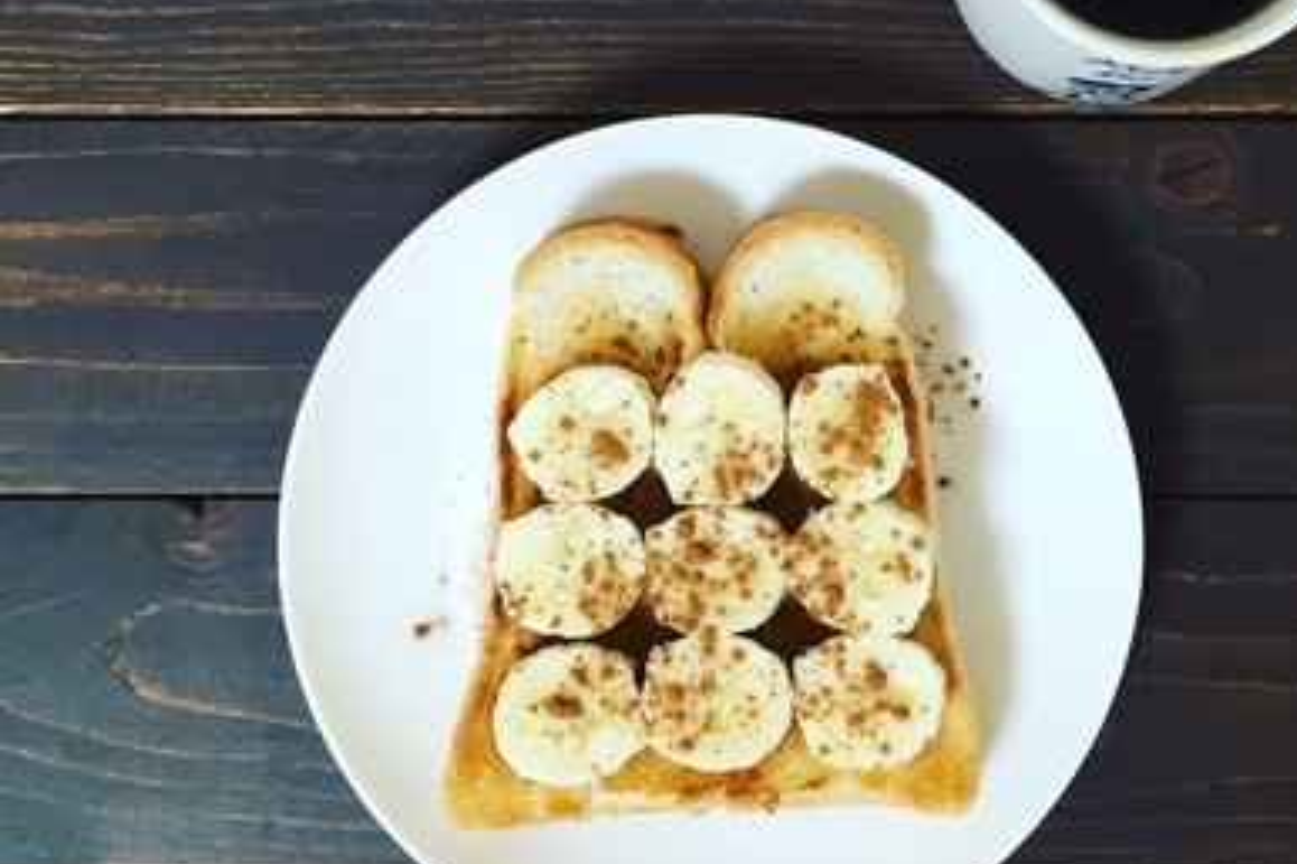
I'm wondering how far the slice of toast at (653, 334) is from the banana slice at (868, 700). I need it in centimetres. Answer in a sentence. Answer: Measured point to point, the banana slice at (868, 700) and the slice of toast at (653, 334) are 9.3 cm apart.
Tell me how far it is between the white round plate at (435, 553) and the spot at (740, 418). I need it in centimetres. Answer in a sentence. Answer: The white round plate at (435, 553) and the spot at (740, 418) are 7.7 cm apart.
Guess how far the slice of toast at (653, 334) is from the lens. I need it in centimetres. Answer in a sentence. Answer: The camera sees the slice of toast at (653, 334) at a depth of 63.2 cm.
